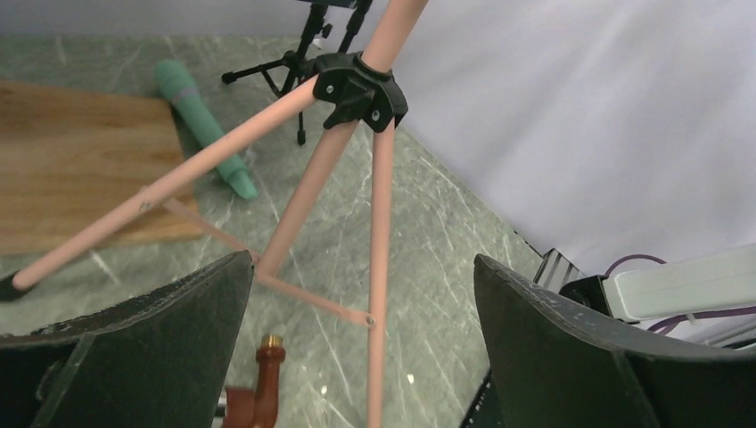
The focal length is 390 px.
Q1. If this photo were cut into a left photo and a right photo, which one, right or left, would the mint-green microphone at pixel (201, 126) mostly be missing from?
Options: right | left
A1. right

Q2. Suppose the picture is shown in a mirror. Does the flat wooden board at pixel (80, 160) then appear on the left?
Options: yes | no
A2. no

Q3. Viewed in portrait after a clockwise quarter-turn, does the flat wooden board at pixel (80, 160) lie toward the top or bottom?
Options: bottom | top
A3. top

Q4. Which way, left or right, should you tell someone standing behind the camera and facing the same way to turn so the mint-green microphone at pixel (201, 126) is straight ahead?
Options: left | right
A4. left

